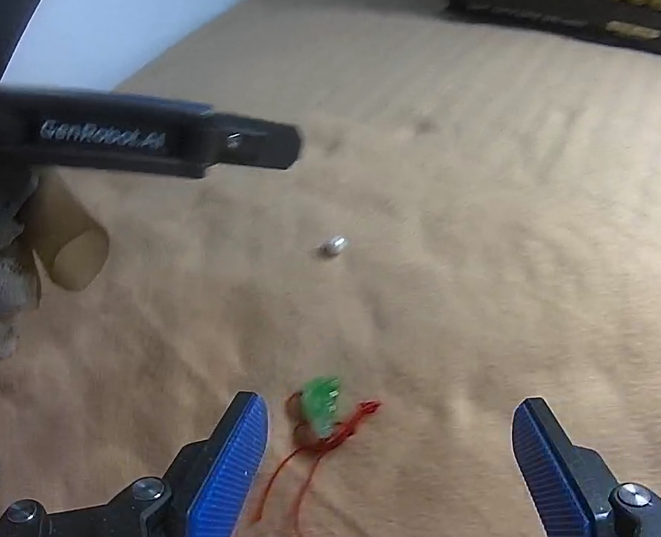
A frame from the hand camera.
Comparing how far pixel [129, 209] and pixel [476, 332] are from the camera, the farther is pixel [129, 209].
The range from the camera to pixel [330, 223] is 26 cm.
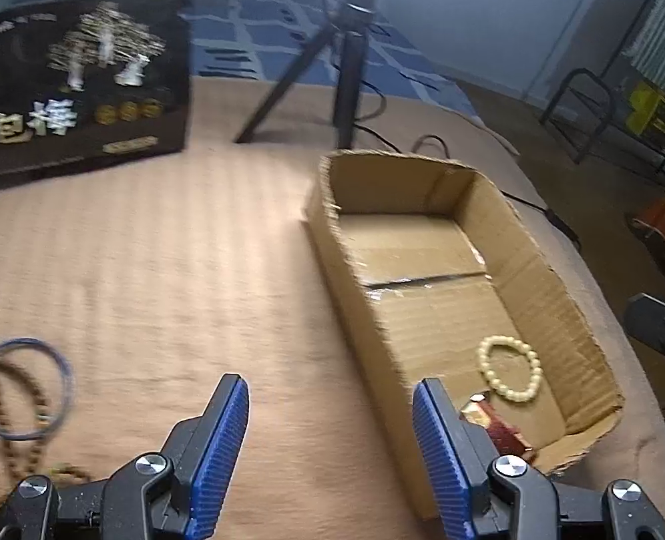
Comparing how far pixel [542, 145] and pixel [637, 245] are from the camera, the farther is pixel [542, 145].
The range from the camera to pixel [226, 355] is 25 cm.
